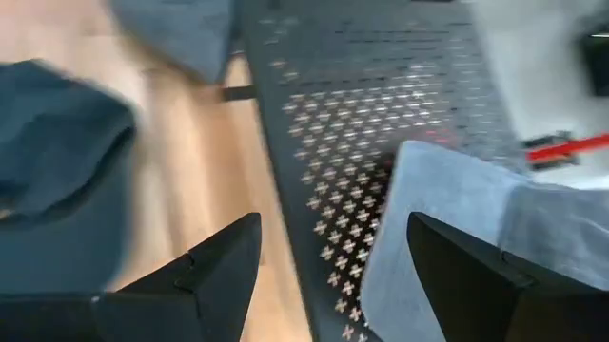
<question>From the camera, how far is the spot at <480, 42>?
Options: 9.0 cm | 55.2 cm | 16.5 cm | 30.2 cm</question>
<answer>30.2 cm</answer>
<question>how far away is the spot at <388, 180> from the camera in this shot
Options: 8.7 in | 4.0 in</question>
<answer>8.7 in</answer>
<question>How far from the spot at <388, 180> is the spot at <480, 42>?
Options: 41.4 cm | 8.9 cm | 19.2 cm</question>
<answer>19.2 cm</answer>
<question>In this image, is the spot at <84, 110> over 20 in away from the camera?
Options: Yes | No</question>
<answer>No</answer>
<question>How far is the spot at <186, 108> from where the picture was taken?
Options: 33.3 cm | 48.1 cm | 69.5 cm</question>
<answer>33.3 cm</answer>
